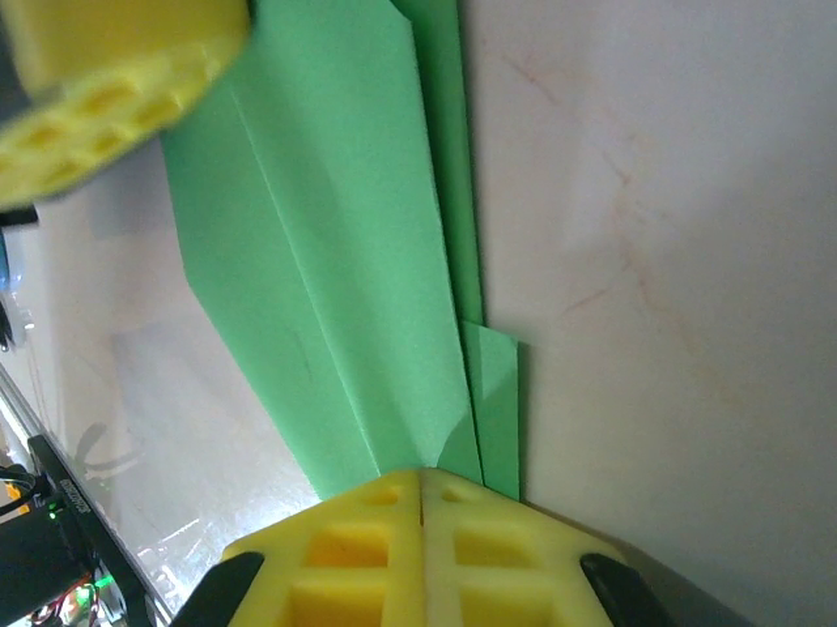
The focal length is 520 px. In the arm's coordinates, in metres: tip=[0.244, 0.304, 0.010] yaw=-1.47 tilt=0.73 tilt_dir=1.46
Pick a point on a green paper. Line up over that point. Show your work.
Green paper: at (492, 352)
Where the gripper would land: (429, 492)
Offset right in the picture ≈ 0.012 m
Offset up in the picture ≈ 0.033 m
Picture right, in the arm's axes = (cos(yaw), sin(yaw)) = (cos(-1.47), sin(-1.47)) = (0.101, -0.995)
Picture up, in the arm's axes = (-sin(yaw), cos(yaw)) = (0.995, 0.101)
Move = offset right × picture right + offset up × picture up = 0.012 × (0.101, -0.995) + 0.033 × (0.995, 0.101) = (0.034, -0.009) m
New position = tip + move = (0.244, 0.304) + (0.034, -0.009) = (0.278, 0.295) m
Length of the move = √(0.034² + (-0.009)²) = 0.035 m
Lined up to begin with (within 0.02 m)? 0.035 ≥ 0.02, so no
